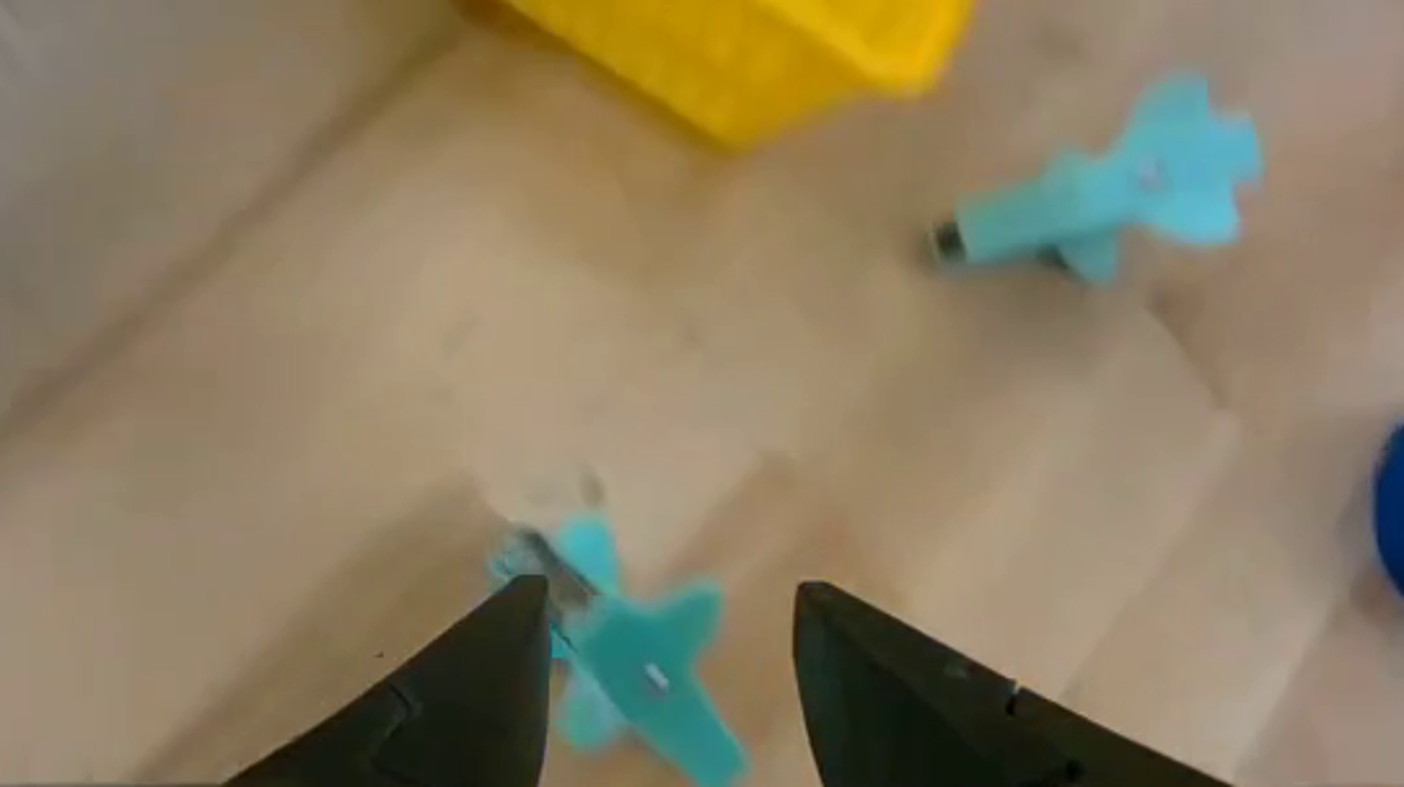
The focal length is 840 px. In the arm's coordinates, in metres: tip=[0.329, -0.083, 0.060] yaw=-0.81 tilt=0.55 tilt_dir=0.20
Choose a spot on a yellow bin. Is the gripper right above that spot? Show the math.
Yellow bin: at (749, 60)
Spot straight below the gripper: (564, 597)
Error right in the image ≈ 0.018 m
Error up in the image ≈ 0.087 m
Image right, in the arm's axes = (cos(yaw), sin(yaw)) = (cos(-0.81), sin(-0.81)) = (0.689, -0.724)
Image up, in the arm's axes = (-sin(yaw), cos(yaw)) = (0.724, 0.689)
Move = error right × image right + error up × image up = 0.018 × (0.689, -0.724) + 0.087 × (0.724, 0.689) = (0.075, 0.047) m
Goal = tip + move = (0.329, -0.083) + (0.075, 0.047) = (0.404, -0.036) m
Distance to move = √(0.075² + 0.047²) = 0.089 m
Lined up (within 0.02 m)? 0.089 ≥ 0.02, so no
